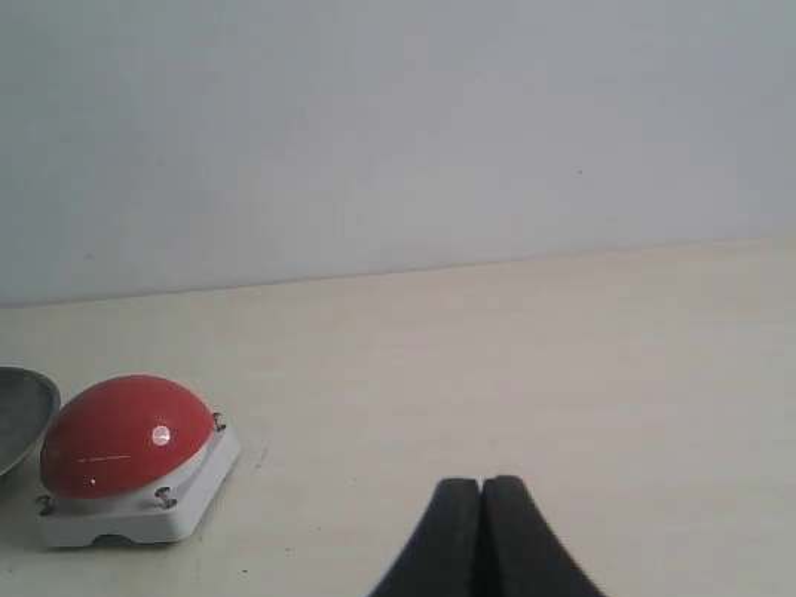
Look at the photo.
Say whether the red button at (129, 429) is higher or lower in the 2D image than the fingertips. In the 2D image, the red button at (129, 429) appears higher than the fingertips.
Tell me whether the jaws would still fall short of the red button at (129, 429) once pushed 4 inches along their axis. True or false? True.
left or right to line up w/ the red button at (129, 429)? I'd say left.
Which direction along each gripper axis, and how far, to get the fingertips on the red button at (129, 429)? It's 7.1 inches left, 4.5 inches down and 9.8 inches forward in the gripper's frame.
